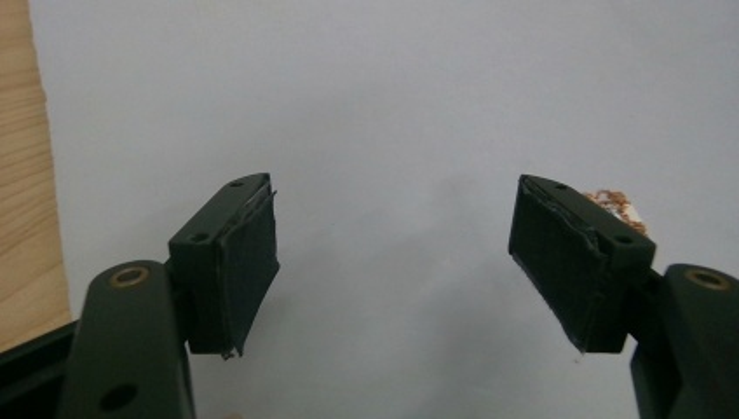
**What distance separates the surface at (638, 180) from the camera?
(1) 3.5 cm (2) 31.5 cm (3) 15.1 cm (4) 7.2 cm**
(3)

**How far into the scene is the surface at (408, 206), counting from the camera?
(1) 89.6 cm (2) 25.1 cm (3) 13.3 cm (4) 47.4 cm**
(3)

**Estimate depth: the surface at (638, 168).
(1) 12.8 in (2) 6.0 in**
(2)

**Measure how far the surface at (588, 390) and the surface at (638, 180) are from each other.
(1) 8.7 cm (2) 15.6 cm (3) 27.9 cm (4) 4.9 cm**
(1)

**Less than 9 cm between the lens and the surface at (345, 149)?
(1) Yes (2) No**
(2)

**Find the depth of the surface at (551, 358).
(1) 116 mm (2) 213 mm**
(1)

